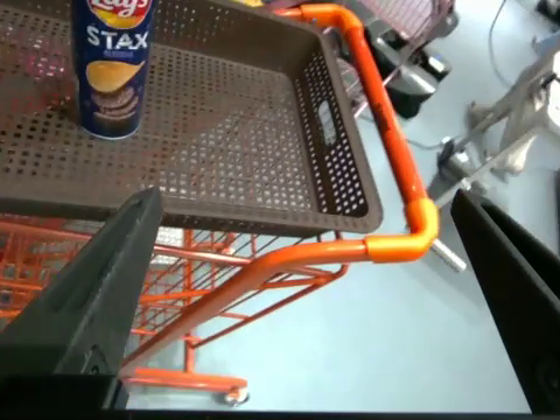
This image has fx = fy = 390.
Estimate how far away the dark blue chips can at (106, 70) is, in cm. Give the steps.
True size ≈ 6.4 cm
Endpoints: (75, 70), (147, 70)
Size in the image = 147 - 75 = 72 px
Distance = focal length * true size / size in the image = 390 * 6.4 / 72 = 34.7 cm
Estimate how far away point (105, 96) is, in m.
0.374
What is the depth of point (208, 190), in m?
0.431
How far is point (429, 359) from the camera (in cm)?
145.0
